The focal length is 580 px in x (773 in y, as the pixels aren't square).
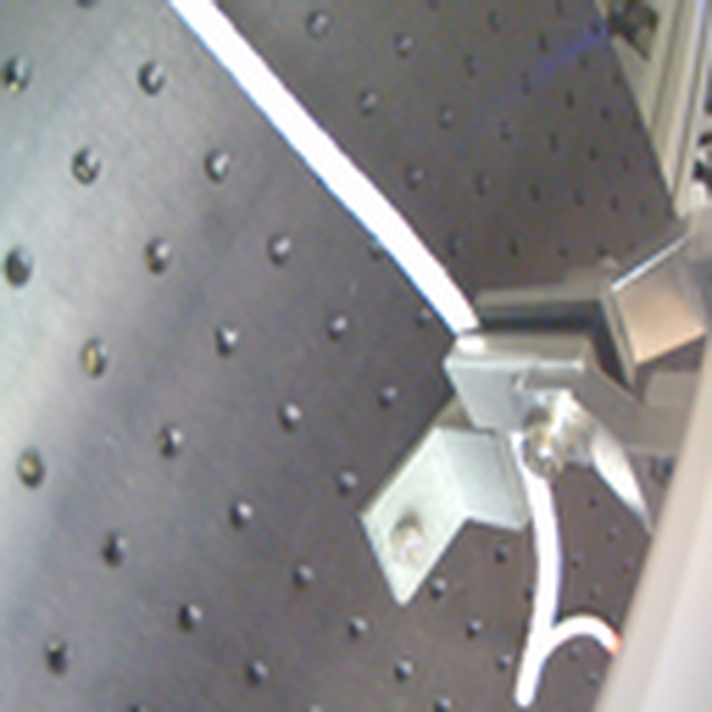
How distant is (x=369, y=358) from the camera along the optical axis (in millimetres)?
178

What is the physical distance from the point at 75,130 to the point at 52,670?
9.7 centimetres

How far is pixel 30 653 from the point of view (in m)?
0.12

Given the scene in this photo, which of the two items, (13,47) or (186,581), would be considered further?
(186,581)

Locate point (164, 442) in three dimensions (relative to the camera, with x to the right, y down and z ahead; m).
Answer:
(-0.047, 0.017, 0.142)

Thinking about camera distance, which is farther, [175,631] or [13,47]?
[175,631]

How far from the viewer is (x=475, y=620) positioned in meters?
0.21

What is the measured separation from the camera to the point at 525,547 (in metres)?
0.22

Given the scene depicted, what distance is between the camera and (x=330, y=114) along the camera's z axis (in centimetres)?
17.0

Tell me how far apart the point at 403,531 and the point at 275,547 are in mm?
42

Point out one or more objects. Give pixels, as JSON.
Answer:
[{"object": "cable", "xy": [319, 152]}]

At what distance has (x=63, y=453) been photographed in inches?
4.89

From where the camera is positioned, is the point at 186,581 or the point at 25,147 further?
the point at 186,581

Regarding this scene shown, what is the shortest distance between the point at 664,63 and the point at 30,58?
17.34 inches

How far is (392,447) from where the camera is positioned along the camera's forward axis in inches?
7.17

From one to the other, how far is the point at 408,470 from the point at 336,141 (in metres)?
0.08

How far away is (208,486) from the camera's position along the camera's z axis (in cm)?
14.6

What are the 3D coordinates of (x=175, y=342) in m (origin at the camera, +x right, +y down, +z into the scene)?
(-0.044, -0.002, 0.141)
